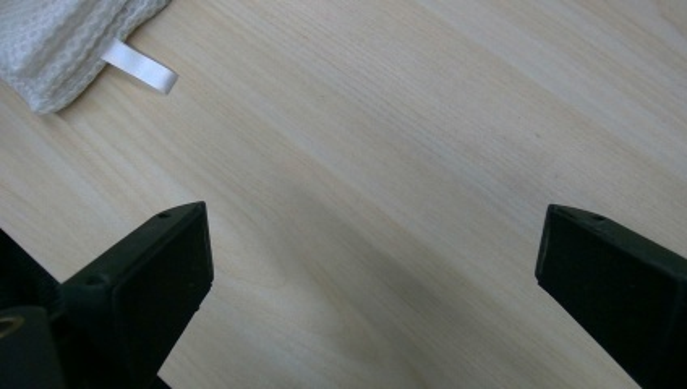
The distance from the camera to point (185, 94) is 6 in.
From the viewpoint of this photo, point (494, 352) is 5 in away.
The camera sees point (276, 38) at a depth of 6 in.
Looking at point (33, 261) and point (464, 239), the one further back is point (33, 261).
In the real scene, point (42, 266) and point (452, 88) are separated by 8 in, point to point.
